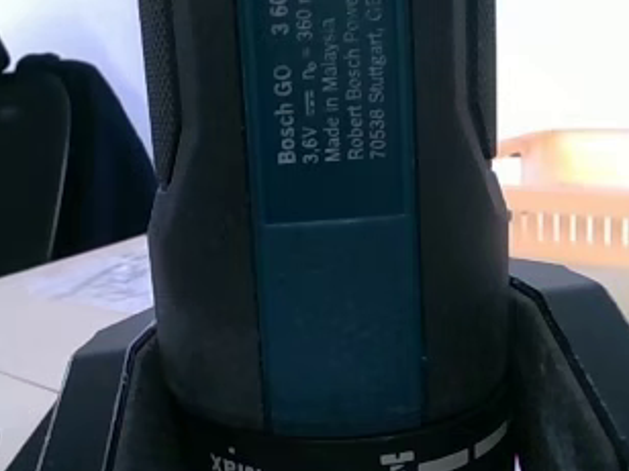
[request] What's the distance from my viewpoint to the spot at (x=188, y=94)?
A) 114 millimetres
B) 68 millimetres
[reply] B
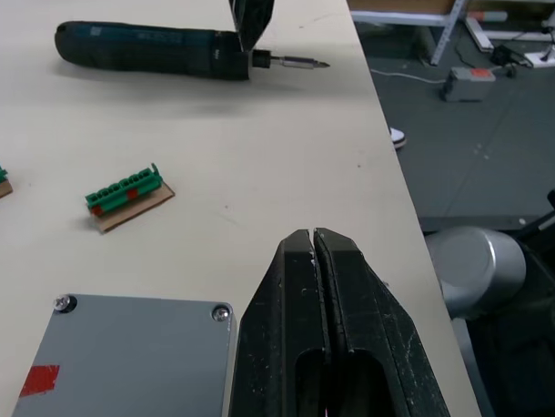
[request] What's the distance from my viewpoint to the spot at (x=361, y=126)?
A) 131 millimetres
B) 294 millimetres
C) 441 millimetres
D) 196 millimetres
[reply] B
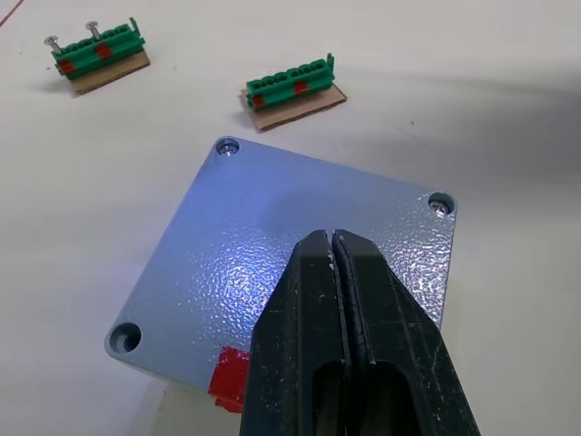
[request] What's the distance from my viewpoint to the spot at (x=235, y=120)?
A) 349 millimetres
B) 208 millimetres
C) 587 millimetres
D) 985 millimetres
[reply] B
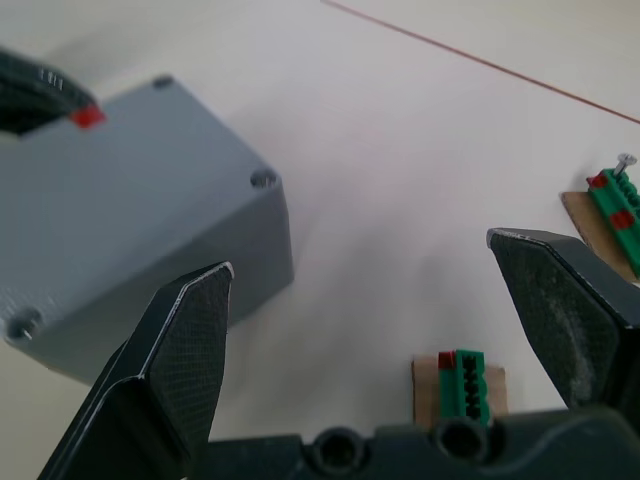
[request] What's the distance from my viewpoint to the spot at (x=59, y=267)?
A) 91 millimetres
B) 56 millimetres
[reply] A
